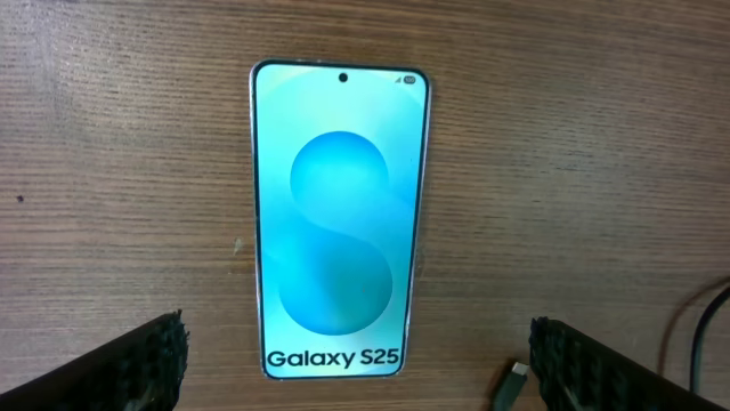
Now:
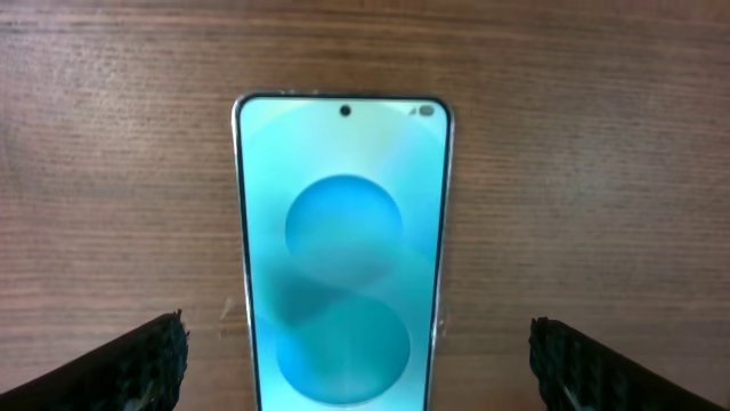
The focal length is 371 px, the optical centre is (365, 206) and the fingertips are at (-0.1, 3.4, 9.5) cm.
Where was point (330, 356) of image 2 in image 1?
[324, 292]
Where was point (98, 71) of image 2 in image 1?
[137, 37]
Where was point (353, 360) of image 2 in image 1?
[343, 296]
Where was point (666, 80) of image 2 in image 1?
[605, 64]
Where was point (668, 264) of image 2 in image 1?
[610, 221]
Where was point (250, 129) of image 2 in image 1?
[264, 91]
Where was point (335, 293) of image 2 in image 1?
[331, 235]
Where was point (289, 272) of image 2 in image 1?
[293, 215]
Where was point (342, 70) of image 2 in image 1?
[341, 44]
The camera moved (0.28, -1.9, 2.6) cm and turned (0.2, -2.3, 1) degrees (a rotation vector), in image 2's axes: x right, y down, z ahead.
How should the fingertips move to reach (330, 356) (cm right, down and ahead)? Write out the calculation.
In image 1: (324, 292)
Lens distortion: small
Corrected for the turn = (324, 292) rotated by (-0.2, 2.3, -1) degrees = (341, 294)
Disparity in y = 294 - 356 = -62 px
Pixels from centre = 294 - 206 = 88 px
Depth = (focal length × move down - pixels from centre × move ahead) / disparity = (371 × (-1.9) - 88 × 2.6) / (-62) = (-704.9 - 228.8) / (-62) = -933.7 / (-62) = 15.1 cm
Right of the camera = (x - centre x) × depth / focal length = (330 - 365) × 15.1 / 371 = -1.4 cm
Down from the camera = (y - centre y) × depth / focal length = (356 - 206) × 15.1 / 371 = 6.1 cm
Offset = (right, down, depth) - fingertips = (-1.4, 6.1, 15.1) - (-0.1, 3.4, 9.5) = (-1.3, 2.7, 5.6) cm
Would the fingertips close on that exact spot? no
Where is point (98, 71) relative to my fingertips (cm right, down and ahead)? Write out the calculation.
In image 1: (137, 37)
Lens distortion: small
Corrected for the turn = (137, 37) rotated by (-0.2, 2.3, -1) degrees = (155, 46)
Disparity in x = 155 - 98 = 57 px
Pixels from centre = 155 - 365 = -210 px
Depth = (focal length × move right - pixels from centre × move ahead) / disparity = (371 × 0.28 - (-210) × 2.6) / 57 = (103.88 - (-546)) / 57 = 649.88 / 57 = 11.4 cm
Right of the camera = (x - centre x) × depth / focal length = (98 - 365) × 11.4 / 371 = -8.2 cm
Down from the camera = (y - centre y) × depth / focal length = (71 - 206) × 11.4 / 371 = -4.1 cm
Offset = (right, down, depth) - fingertips = (-8.2, -4.1, 11.4) - (-0.1, 3.4, 9.5) = (-8.1, -7.5, 1.9) cm
Would the fingertips close on that exact spot? no
